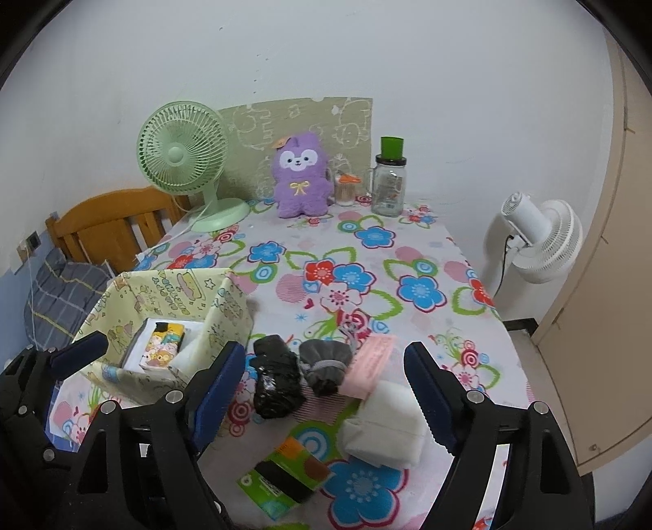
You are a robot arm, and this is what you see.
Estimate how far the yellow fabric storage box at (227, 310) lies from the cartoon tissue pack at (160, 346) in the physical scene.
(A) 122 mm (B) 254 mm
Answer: A
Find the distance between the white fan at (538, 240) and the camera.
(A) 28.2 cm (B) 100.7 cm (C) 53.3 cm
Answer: C
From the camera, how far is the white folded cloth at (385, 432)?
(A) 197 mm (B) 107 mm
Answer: A
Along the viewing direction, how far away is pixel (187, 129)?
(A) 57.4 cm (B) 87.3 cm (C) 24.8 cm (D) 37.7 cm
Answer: D
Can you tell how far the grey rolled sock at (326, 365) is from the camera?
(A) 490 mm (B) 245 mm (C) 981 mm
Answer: B
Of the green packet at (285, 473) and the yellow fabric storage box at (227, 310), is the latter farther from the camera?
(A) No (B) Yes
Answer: B
